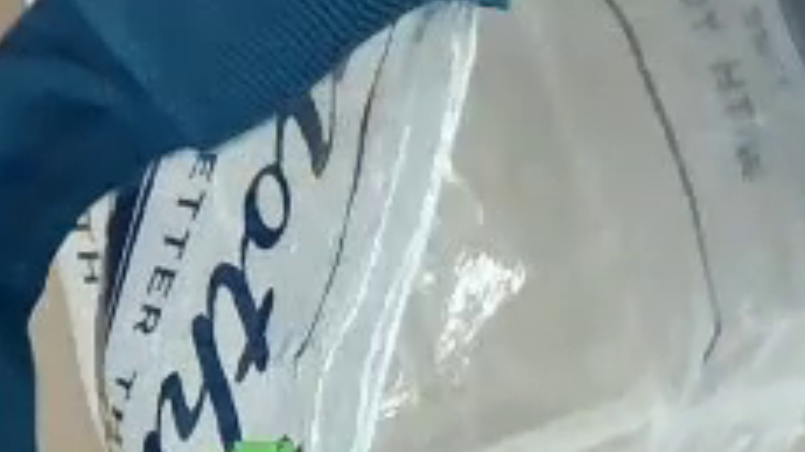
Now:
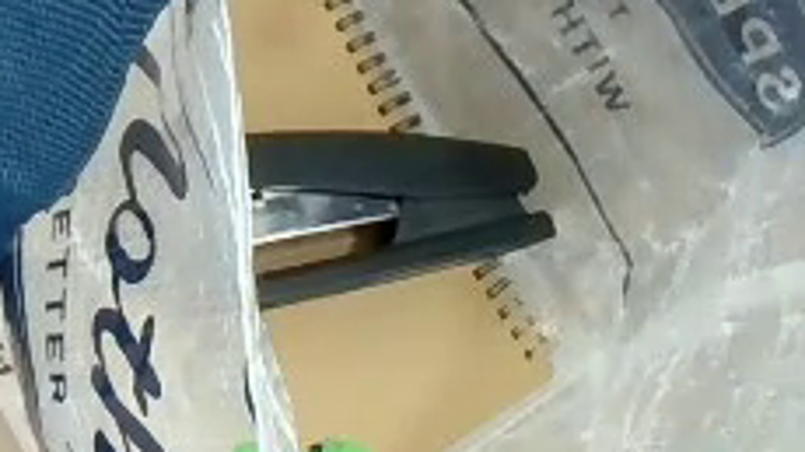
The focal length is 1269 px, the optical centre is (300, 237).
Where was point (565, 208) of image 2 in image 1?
[671, 255]
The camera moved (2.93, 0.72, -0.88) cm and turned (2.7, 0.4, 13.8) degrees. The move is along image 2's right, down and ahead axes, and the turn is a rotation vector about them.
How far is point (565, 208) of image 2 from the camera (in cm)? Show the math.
Match in image 1: (671, 255)
Lens distortion: too large to triangulate
Depth by eye ≈ 40.8 cm
